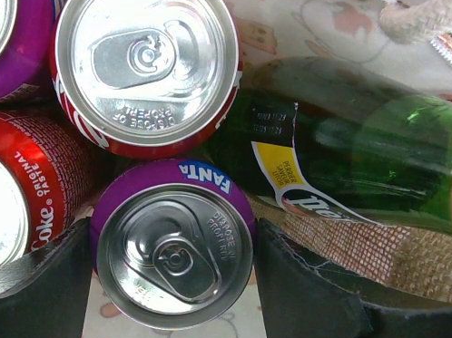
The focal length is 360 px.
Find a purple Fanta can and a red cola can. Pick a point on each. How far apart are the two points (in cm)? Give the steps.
Purple Fanta can: at (172, 233), depth ≈ 12.1 cm
Red cola can: at (146, 67), depth ≈ 10.4 cm
Offset across the image ≈ 5.1 cm
Depth offset = 12.1 - 10.4 = 1.7 cm
Distance = sqrt(offset across the image^2 + depth offset^2) = sqrt(5.1^2 + 1.7^2) = 5.4 cm
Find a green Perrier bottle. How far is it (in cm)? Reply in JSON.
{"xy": [328, 140], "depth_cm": 9.4}
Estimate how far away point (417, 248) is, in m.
0.108
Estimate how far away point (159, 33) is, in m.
0.103
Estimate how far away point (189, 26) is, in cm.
10.3
